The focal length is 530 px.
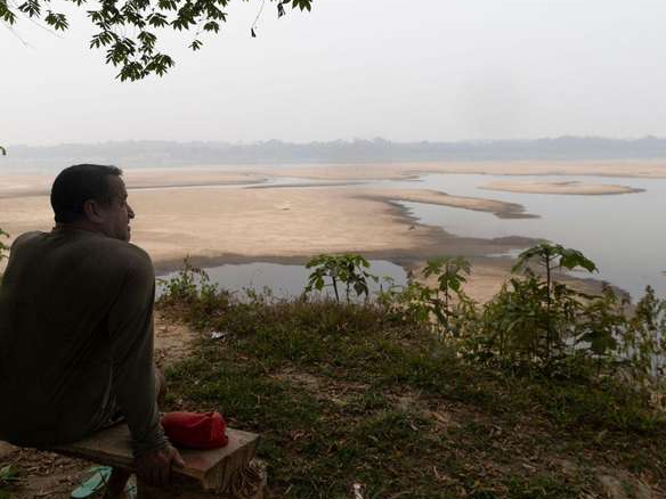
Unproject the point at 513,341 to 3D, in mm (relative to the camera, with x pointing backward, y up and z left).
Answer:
(-4963, -845, -1667)

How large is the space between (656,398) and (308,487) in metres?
3.66

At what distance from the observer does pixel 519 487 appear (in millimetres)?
3255

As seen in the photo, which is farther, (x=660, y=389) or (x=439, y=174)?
(x=439, y=174)

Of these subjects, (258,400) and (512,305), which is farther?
(512,305)

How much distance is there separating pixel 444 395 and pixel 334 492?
159cm

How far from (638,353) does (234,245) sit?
53.0ft

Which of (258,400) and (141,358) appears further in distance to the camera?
(258,400)

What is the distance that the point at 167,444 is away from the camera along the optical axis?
7.26ft

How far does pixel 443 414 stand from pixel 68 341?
2.89m

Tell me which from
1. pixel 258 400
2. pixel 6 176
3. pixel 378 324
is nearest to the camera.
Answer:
pixel 258 400

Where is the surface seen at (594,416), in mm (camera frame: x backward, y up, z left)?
(-4217, -1301, -2041)

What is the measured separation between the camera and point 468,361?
16.9ft

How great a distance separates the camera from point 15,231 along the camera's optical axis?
22521 millimetres

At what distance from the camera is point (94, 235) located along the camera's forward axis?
222 cm

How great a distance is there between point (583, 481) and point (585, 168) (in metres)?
84.8

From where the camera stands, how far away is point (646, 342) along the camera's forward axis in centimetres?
547

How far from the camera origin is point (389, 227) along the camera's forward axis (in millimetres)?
23751

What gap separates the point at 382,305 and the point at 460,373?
2041 millimetres

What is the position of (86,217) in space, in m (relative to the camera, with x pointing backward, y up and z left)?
(-2.28, 0.14, 1.06)

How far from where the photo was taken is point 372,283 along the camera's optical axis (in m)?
14.3

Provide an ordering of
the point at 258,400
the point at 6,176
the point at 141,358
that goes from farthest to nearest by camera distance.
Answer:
the point at 6,176 > the point at 258,400 > the point at 141,358

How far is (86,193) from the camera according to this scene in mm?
2269
